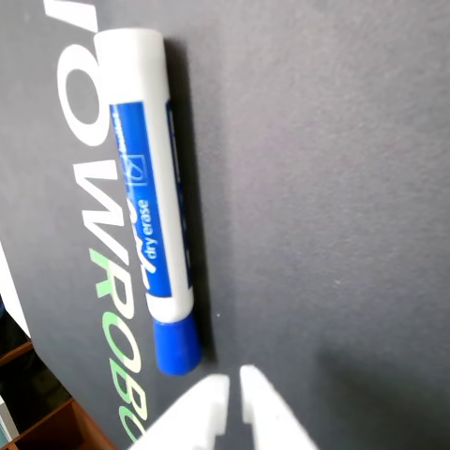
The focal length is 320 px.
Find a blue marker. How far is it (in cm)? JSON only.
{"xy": [153, 187], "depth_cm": 9.9}
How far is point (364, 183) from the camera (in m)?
0.071
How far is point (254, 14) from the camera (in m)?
0.075
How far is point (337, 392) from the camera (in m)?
0.096
